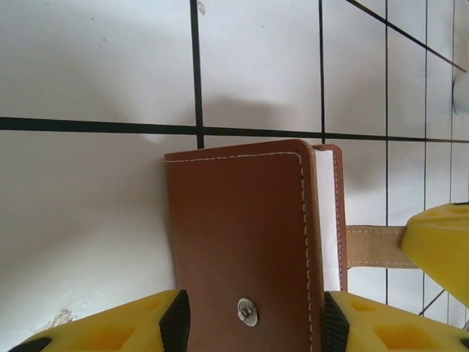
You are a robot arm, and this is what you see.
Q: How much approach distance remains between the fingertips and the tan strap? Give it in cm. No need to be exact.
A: Something like 6 cm.
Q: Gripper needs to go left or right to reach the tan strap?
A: Confirmed: right.
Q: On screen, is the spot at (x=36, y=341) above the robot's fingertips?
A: No.
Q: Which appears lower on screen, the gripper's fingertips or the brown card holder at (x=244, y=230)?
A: In the picture, the gripper's fingertips appear lower than the brown card holder at (x=244, y=230).
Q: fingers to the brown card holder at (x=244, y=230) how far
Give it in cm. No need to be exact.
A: Roughly 2 cm.
